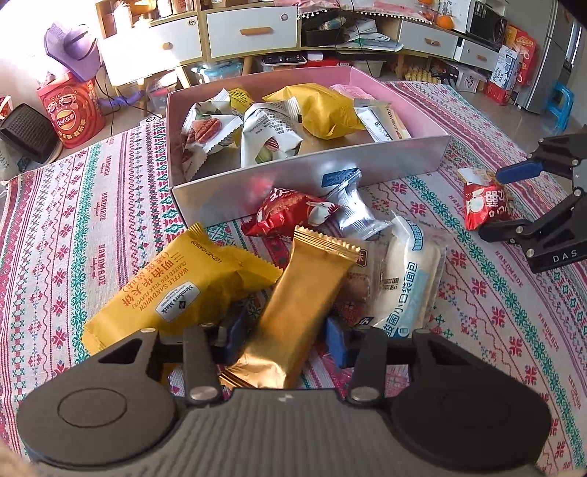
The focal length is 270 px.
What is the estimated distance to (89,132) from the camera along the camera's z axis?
34.51 inches

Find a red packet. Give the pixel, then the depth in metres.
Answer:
(289,212), 0.177 metres

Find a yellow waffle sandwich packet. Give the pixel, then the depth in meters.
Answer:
(176, 289), 0.129 meters

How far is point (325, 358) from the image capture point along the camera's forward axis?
150mm

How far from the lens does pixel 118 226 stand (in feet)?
0.67

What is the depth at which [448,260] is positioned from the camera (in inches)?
7.17

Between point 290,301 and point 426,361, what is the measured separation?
8.0 centimetres

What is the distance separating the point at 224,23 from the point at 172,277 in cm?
106.7

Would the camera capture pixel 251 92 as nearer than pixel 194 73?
Yes

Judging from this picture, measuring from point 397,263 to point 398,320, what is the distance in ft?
0.12

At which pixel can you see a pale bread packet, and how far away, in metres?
[410,278], 0.148 metres

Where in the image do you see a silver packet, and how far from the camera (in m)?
[352, 205], 0.187 m

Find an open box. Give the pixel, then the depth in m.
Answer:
(312, 172), 0.194 m

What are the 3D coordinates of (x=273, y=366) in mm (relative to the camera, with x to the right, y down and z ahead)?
(-6, 57, 128)

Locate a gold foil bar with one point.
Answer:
[297,315]

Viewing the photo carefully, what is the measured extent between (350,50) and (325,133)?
1133 mm

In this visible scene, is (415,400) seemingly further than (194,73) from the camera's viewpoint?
No

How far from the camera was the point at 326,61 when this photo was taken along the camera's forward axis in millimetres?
1006

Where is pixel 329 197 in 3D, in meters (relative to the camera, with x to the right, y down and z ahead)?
(0.034, -0.042, 0.209)

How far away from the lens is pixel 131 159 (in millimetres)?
259

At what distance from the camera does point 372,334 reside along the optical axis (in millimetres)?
94

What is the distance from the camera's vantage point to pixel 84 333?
0.12 meters

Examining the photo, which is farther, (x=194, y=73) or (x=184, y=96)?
(x=194, y=73)
